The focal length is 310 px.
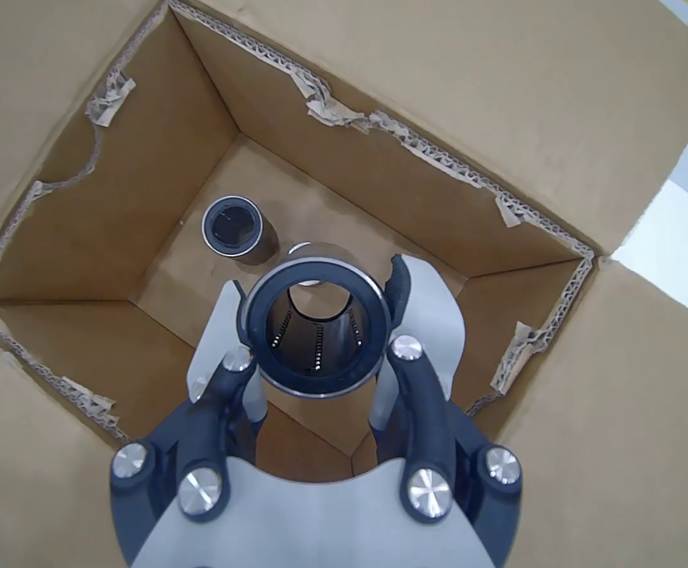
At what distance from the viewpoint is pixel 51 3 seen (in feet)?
0.448

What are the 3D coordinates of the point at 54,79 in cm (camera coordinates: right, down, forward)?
(-16.3, -11.6, 15.0)

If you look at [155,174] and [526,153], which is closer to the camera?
[526,153]

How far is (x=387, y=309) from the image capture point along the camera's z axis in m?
0.096

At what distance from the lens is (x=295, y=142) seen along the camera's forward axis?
0.256 metres

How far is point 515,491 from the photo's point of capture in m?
0.067

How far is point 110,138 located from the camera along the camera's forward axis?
187 millimetres

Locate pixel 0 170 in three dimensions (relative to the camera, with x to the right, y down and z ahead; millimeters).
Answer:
(-195, -65, 149)

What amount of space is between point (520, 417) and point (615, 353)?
6.0 cm

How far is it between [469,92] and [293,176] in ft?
0.663

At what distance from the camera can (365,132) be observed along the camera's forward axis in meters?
0.179

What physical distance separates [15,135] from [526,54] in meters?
0.278

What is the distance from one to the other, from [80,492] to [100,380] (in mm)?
62

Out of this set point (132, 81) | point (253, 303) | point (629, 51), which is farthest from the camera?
point (132, 81)

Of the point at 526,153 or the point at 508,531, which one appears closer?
the point at 508,531

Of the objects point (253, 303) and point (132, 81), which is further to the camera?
point (132, 81)

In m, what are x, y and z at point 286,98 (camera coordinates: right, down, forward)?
(-0.039, -0.122, 0.194)

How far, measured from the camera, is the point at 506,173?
15.8cm

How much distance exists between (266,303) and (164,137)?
0.212 metres

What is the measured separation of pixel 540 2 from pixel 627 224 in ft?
0.398

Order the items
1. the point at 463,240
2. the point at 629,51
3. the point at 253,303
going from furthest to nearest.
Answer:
the point at 463,240 → the point at 629,51 → the point at 253,303

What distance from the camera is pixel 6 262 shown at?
0.546 feet

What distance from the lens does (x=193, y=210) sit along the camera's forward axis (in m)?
0.311
